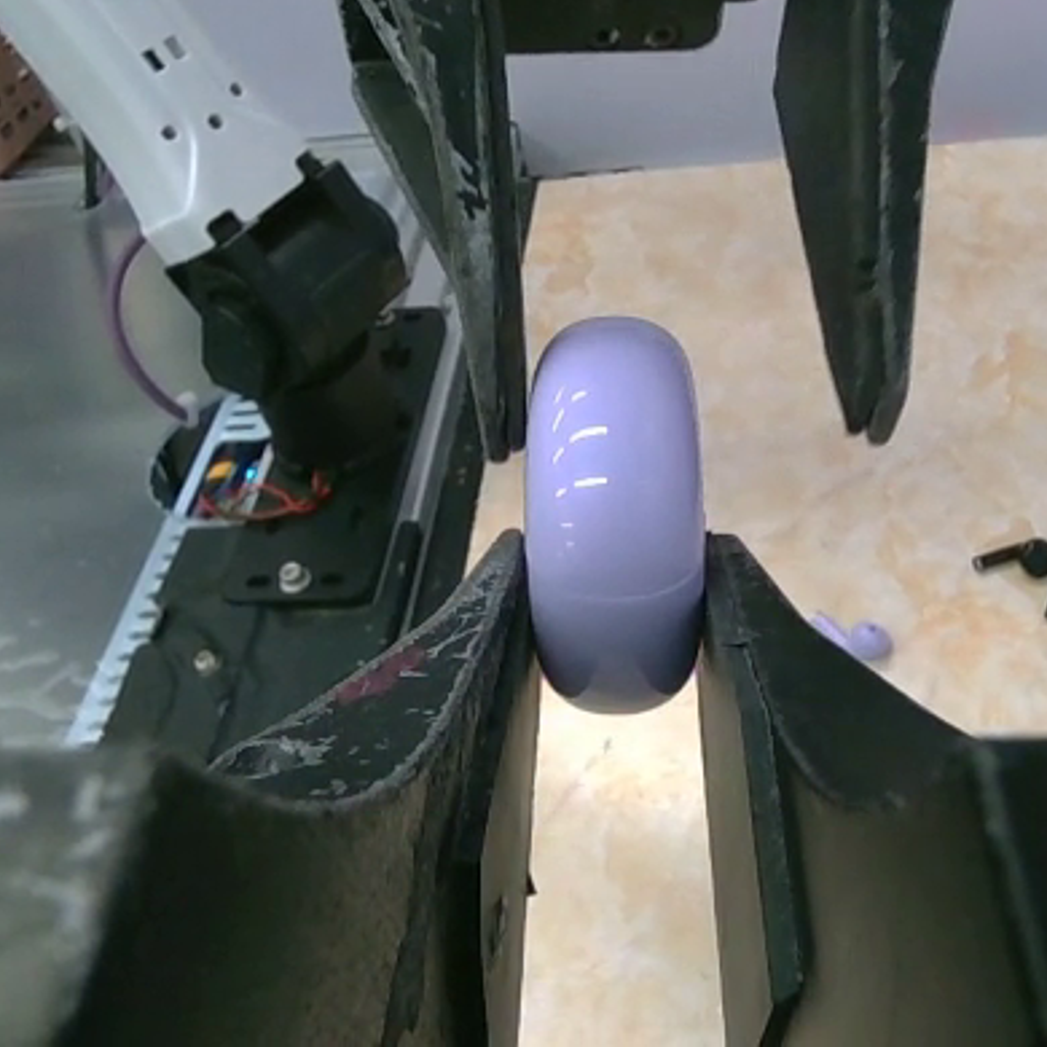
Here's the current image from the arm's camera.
Operator: If the earbud near column 1032, row 557 were nudged away from the picture's centre line, which way would it travel, right or left?
A: right
B: left
Robot: A
Operator: Which of the image's two halves, right or left, should you print if you want the earbud near column 1032, row 557 out of the print?
A: right
B: left
Robot: B
